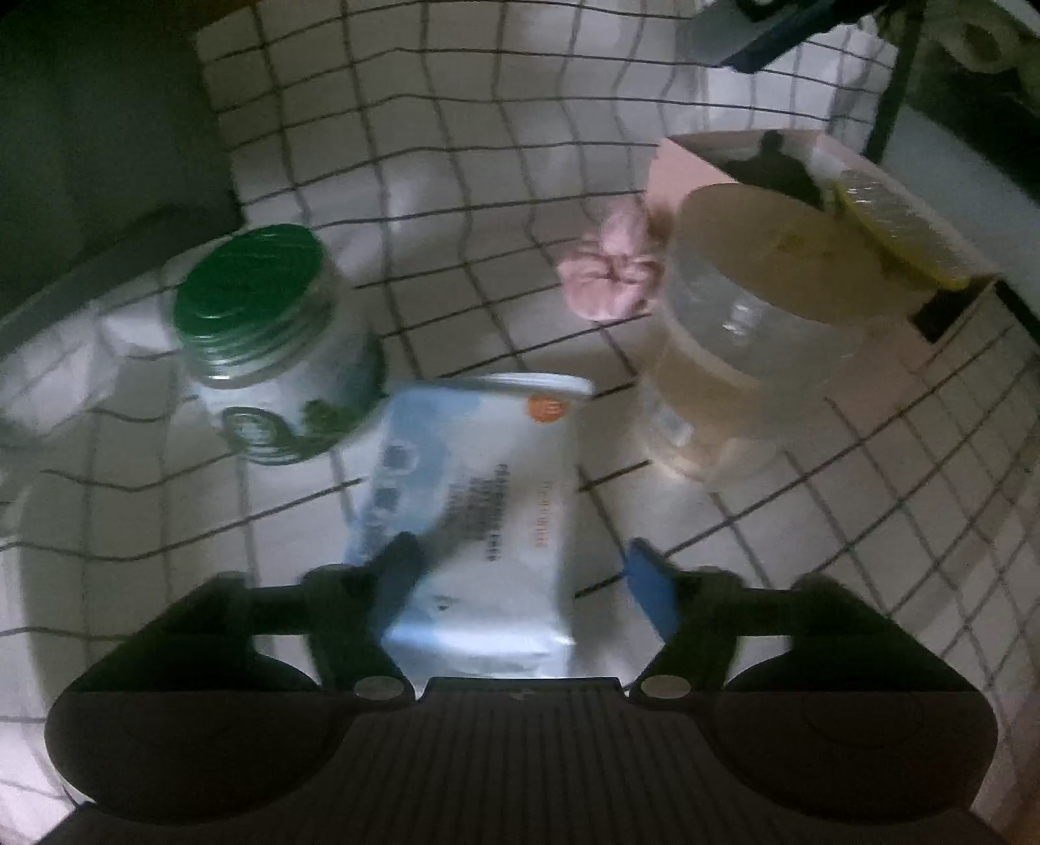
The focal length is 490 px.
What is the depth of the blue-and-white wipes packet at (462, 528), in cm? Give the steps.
Actual span ~ 8.0 cm
Endpoints: (356, 520), (572, 537)
Apparent span = sqrt((572 - 356)**2 + (537 - 520)**2) = 217 px
Distance = focal length * actual span / apparent span = 490 * 8.0 / 217 = 18.1 cm
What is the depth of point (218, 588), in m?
0.082
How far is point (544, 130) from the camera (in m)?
0.276
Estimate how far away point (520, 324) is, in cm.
24.4
